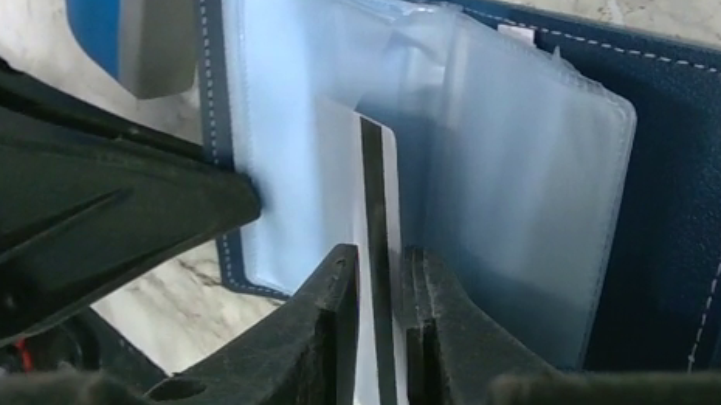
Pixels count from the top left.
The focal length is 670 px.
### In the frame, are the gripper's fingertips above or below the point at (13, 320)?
Above

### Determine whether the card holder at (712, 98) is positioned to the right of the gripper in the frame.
Yes

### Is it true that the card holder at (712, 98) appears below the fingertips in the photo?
No

